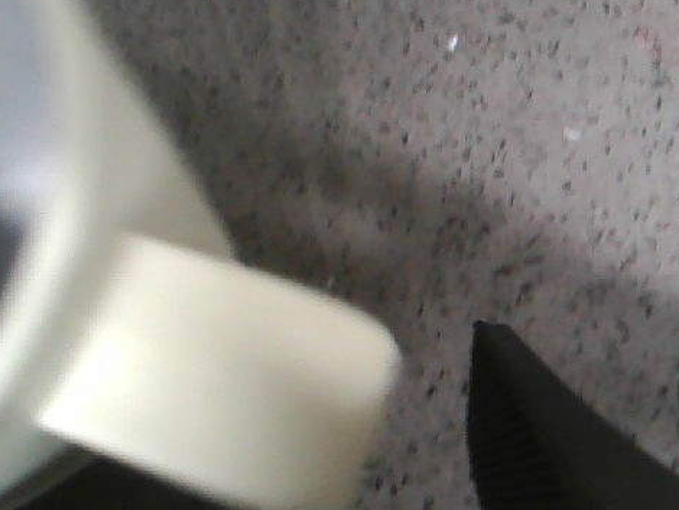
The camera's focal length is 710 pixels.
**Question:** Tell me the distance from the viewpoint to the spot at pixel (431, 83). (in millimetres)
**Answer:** The camera is 167 millimetres from the spot at pixel (431, 83).

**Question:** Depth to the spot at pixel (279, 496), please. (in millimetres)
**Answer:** It's 69 millimetres away.

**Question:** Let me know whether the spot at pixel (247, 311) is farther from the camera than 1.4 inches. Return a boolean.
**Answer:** True

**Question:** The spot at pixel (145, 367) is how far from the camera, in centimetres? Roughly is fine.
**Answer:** 7 centimetres from the camera.

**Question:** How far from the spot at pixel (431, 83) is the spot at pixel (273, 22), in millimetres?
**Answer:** My estimate is 42 millimetres.

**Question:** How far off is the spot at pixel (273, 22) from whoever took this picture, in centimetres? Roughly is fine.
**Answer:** About 17 centimetres.

